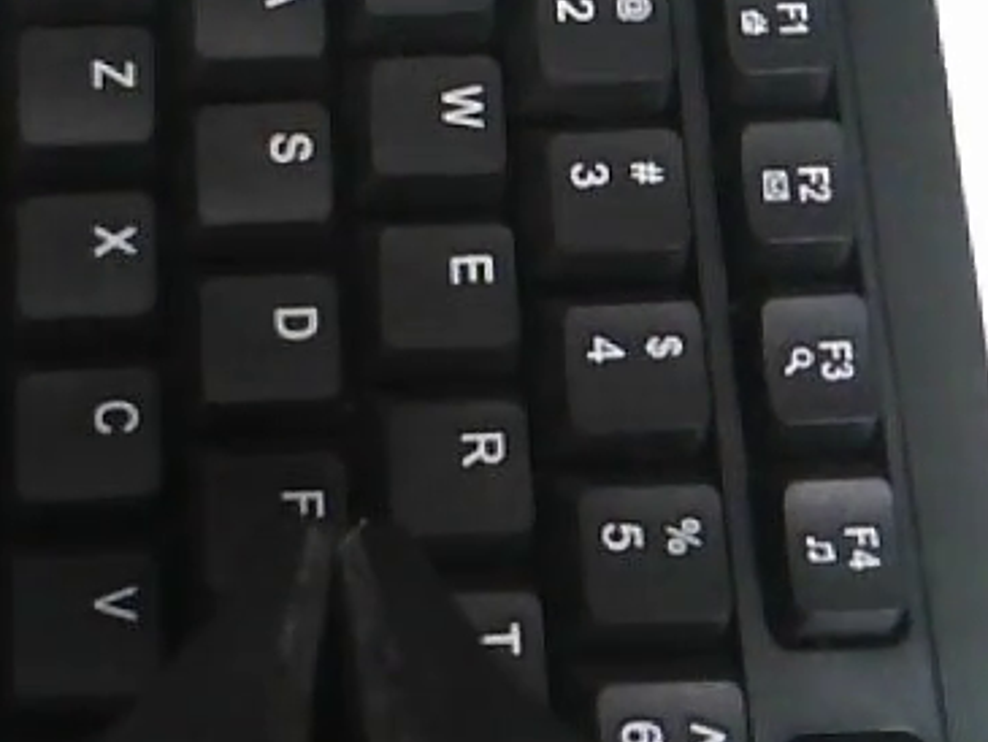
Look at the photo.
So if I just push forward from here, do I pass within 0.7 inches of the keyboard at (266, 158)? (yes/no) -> no
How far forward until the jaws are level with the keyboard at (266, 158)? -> About 0.041 metres, forward only.
